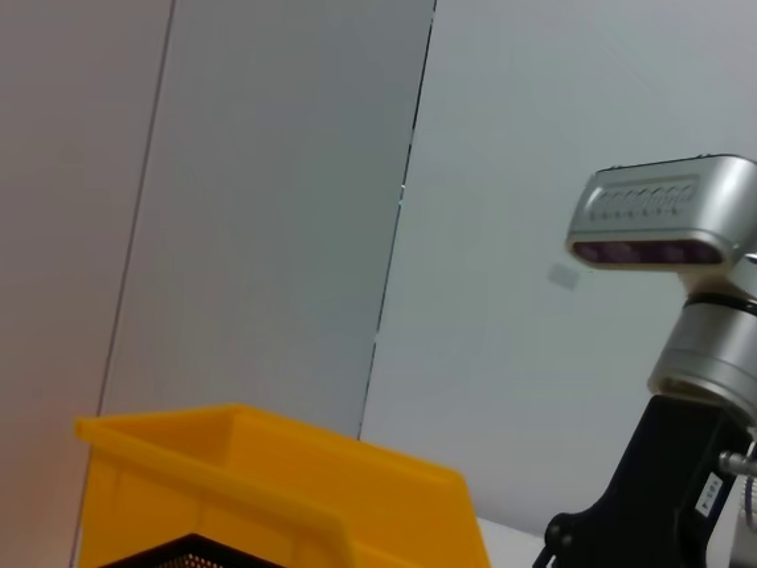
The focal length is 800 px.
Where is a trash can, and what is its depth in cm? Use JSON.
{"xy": [266, 489], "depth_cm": 40.0}
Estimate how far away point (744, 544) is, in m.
2.415
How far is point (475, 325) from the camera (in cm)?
87.8
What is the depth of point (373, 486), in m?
0.513
